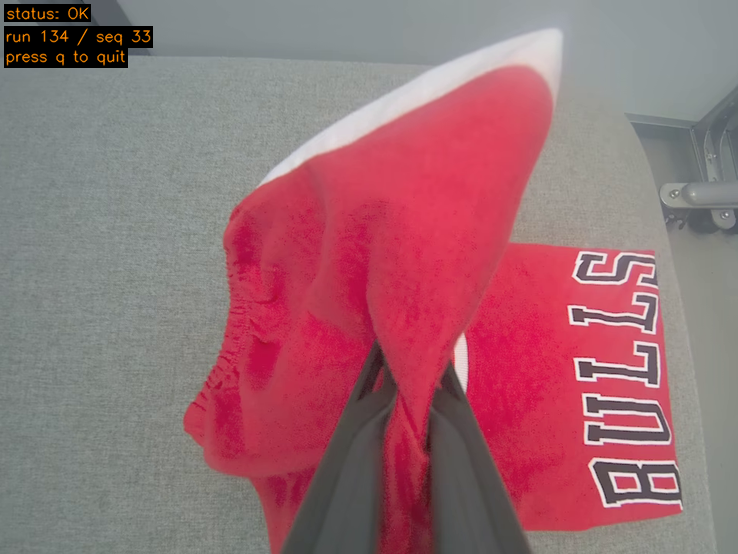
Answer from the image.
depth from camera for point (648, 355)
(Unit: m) Relative to the camera, point (648, 355) sits at a depth of 0.197 m.
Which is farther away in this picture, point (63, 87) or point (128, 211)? Comparing point (63, 87) with point (128, 211), the object at greater depth is point (63, 87).
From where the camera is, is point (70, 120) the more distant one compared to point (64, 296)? yes
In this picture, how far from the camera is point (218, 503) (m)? Measured from the camera, point (218, 503) is 0.191 m away.
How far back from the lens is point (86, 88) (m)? The camera is separated from point (86, 88) by 0.274 m.
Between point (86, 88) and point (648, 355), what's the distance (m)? Straight-line distance, point (86, 88) to point (648, 355): 0.405 m.
